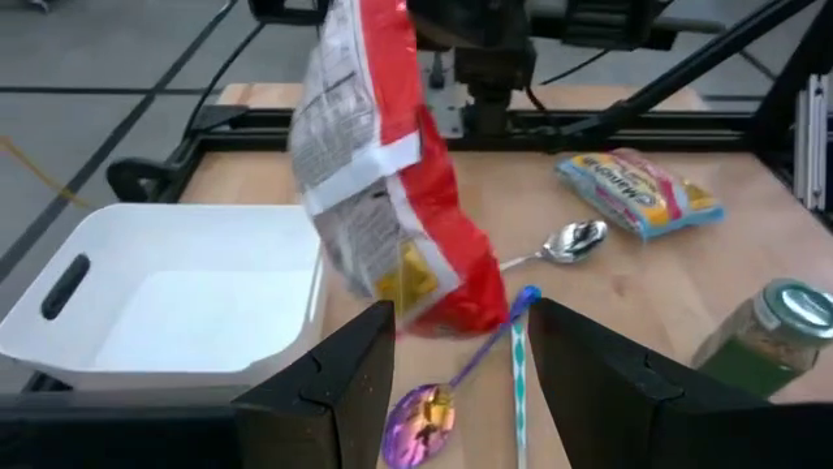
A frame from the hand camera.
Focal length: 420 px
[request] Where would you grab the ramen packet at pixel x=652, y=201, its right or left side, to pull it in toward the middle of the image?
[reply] Left
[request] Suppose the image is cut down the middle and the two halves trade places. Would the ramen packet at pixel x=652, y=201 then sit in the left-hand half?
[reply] Yes
